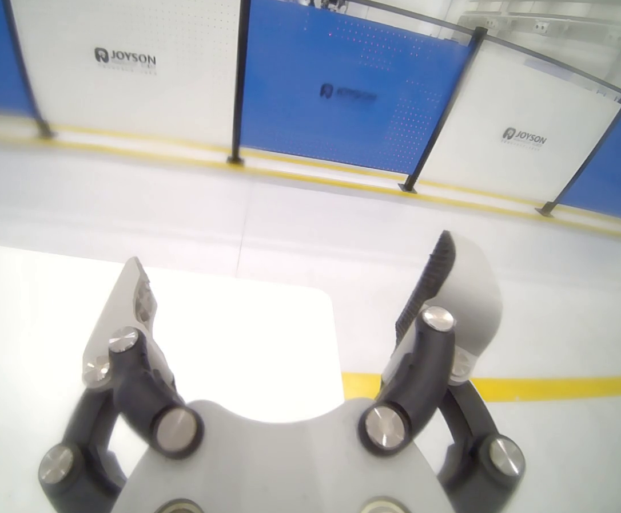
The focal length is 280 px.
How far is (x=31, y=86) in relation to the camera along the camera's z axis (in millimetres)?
1574

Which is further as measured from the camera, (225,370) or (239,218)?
(239,218)

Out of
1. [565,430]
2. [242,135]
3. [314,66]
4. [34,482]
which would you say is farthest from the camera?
[242,135]

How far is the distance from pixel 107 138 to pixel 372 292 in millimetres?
2150

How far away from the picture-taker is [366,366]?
3.707ft

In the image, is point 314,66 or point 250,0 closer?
point 250,0

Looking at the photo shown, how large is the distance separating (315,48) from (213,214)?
1.212 metres

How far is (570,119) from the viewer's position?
2.039m

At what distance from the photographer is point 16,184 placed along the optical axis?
138.1 cm

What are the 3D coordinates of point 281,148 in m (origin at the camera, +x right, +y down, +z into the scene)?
(-0.224, -0.825, 2.043)

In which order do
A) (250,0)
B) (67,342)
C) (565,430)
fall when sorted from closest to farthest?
(67,342) < (565,430) < (250,0)

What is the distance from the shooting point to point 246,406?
342 mm

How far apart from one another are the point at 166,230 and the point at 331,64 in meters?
1.447

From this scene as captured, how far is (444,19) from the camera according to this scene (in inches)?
65.28

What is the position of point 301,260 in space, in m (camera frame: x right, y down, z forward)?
(-0.051, 0.017, 1.458)

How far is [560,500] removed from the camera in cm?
94.8

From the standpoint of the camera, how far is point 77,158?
1644 millimetres

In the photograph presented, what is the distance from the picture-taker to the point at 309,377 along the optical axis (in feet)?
1.266

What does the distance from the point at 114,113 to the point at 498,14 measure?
8.791 feet

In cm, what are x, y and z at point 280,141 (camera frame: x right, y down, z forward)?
(-22.9, -86.3, 200.6)

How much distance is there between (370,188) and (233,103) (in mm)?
1175

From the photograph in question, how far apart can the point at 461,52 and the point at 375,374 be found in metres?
1.995

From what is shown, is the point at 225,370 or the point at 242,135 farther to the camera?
the point at 242,135
